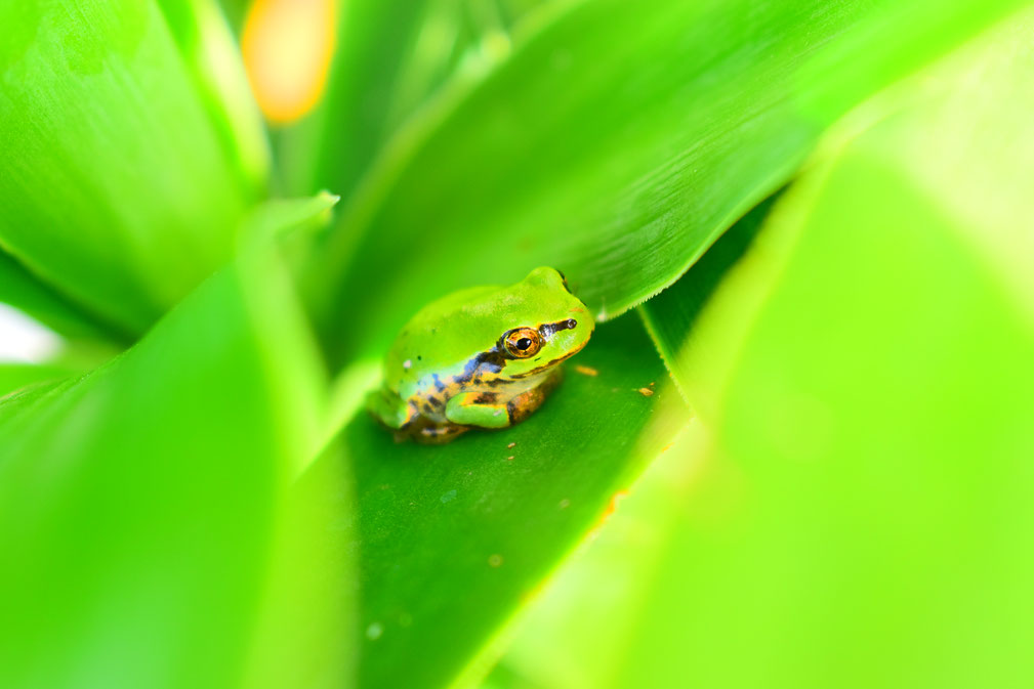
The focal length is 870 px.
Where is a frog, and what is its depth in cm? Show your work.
Pixel: (480, 357)
Opposite edges: (374, 418), (581, 302)
Span in pixels = sqrt((581 - 374)^2 + (418 - 302)^2) = 237 px
Actual span ≈ 2.8 cm
Depth = focal length * actual span / span in pixels = 870 * 2.8 / 237 = 10.3 cm
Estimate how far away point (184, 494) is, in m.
0.057
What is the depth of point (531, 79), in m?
0.108
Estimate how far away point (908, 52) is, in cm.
7.2
